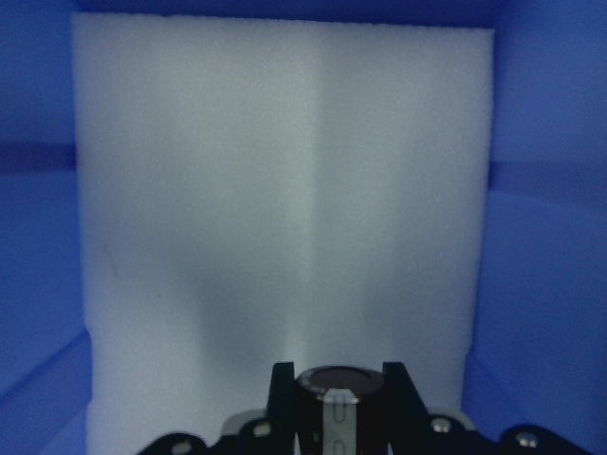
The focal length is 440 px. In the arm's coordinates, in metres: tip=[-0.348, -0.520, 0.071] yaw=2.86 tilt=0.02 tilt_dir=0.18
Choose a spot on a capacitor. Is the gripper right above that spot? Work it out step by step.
Capacitor: pixel (340, 406)
Where the gripper would land: (338, 389)
Gap right in the picture ≈ -0.001 m
Gap up in the picture ≈ 0.012 m, after correcting for the viewing angle (in raw pixels, the point is below the landing spot)
Picture right, in the arm's axes = (cos(yaw), sin(yaw)) = (cos(2.86), sin(2.86)) = (-0.961, 0.278)
Picture up, in the arm's axes = (-sin(yaw), cos(yaw)) = (-0.278, -0.961)
Move = gap right * picture right + gap up * picture up = -0.001 * (-0.961, 0.278) + 0.012 * (-0.278, -0.961) = (-0.002, -0.012) m
Target = tip + move = (-0.348, -0.520) + (-0.002, -0.012) = (-0.350, -0.532) m
Length of the move = sqrt((-0.002)^2 + (-0.012)^2) = 0.012 m
Lined up (within 0.02 m)? 0.012 < 0.02, so yes
